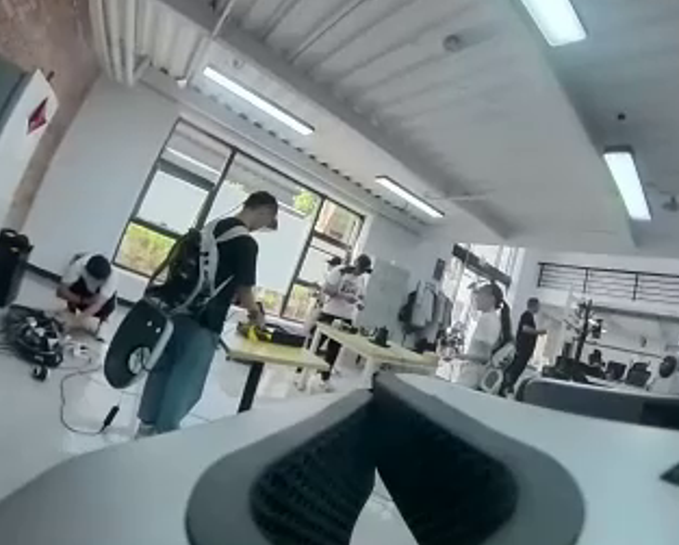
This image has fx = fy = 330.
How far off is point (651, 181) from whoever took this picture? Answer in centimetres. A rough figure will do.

210

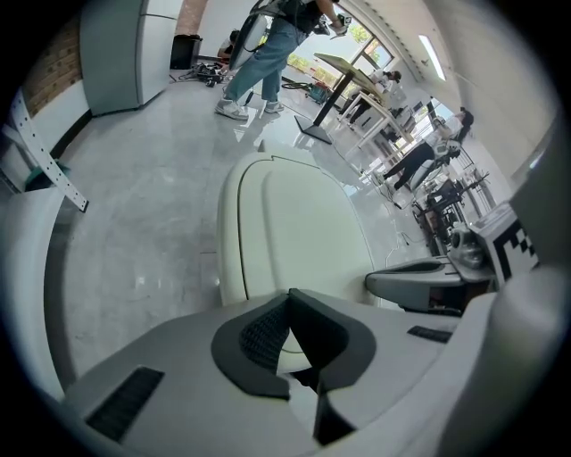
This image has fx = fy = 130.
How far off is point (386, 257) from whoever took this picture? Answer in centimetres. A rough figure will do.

94

